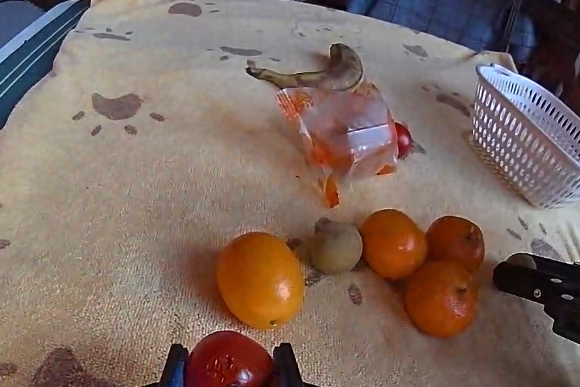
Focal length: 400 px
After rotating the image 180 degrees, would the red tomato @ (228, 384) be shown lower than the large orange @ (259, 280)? no
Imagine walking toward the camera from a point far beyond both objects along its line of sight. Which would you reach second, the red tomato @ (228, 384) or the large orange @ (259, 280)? the red tomato
